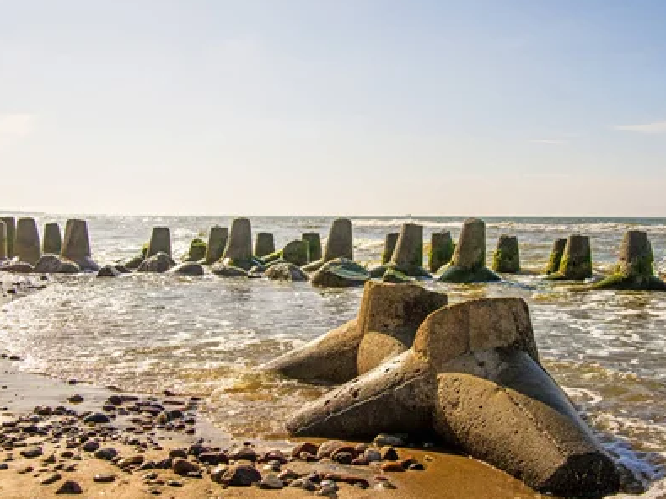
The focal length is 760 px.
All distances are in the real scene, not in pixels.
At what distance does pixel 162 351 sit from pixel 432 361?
15.4ft

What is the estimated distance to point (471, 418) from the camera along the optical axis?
5.27m

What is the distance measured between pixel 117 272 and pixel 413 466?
1808 centimetres

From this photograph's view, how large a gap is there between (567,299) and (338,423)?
1073cm

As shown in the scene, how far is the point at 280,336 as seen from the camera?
35.0ft

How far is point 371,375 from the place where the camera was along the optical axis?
6117 millimetres

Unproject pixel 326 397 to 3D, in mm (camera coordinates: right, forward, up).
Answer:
(-50, 6126, -1190)

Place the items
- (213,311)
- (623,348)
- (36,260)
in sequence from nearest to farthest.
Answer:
(623,348), (213,311), (36,260)

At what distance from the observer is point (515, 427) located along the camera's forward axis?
4926 millimetres

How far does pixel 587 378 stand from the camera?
776 centimetres

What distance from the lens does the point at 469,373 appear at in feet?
18.1

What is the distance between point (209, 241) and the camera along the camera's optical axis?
1015 inches

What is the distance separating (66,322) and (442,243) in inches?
524

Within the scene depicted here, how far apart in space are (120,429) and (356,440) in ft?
5.87

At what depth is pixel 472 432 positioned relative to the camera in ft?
17.1

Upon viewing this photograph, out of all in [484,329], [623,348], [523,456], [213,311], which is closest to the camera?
[523,456]

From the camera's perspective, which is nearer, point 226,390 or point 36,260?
point 226,390

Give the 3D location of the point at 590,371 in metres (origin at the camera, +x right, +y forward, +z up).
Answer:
(2.81, 8.08, -1.34)

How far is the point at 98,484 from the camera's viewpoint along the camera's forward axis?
4452mm

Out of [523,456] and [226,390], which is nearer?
[523,456]

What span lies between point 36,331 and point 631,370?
26.3 ft

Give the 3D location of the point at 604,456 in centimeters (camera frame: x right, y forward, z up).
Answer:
(167, 455, -127)

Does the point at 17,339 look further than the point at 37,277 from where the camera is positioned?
No
